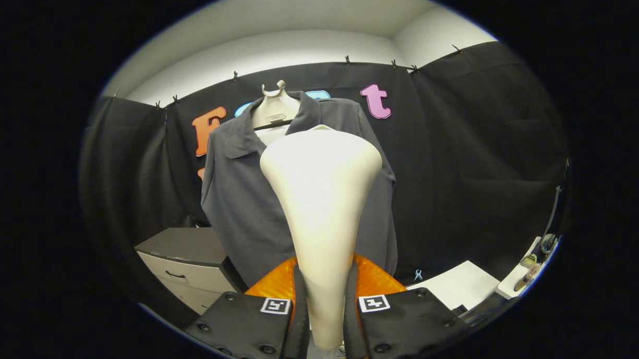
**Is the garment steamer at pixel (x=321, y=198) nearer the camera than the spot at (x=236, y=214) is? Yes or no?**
Yes

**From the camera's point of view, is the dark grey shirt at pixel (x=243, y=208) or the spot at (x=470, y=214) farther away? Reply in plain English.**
Farther: the spot at (x=470, y=214)

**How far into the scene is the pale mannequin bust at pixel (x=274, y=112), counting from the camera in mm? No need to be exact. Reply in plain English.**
It's 377 millimeters away.

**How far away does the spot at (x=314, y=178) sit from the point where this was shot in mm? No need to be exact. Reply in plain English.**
I'd say 109 millimeters.

